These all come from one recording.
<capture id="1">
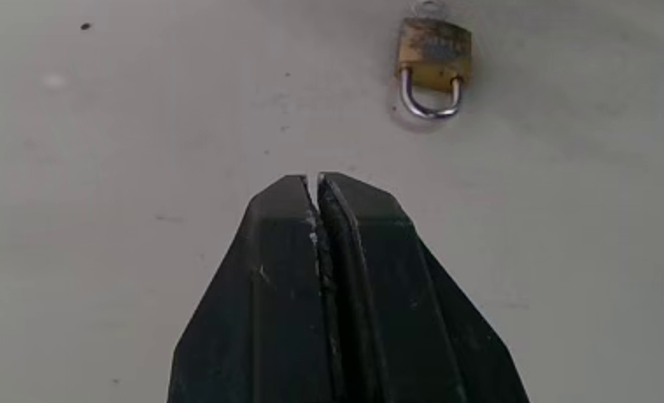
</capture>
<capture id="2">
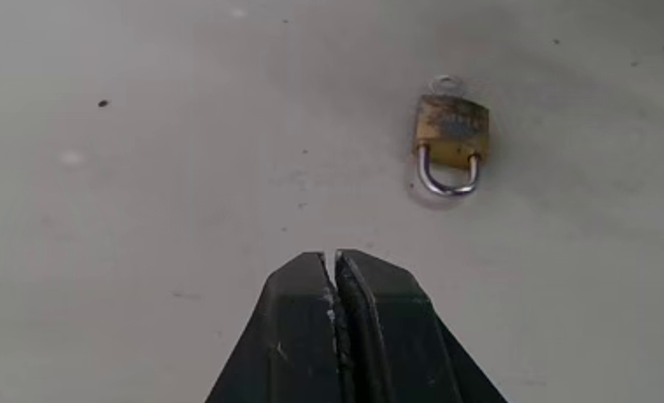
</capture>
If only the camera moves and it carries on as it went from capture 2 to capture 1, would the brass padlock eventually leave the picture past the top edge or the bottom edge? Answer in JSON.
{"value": "the top edge"}
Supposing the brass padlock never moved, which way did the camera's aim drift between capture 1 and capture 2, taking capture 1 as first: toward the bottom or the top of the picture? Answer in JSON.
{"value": "the top"}
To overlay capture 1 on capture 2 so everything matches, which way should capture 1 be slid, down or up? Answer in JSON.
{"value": "down"}
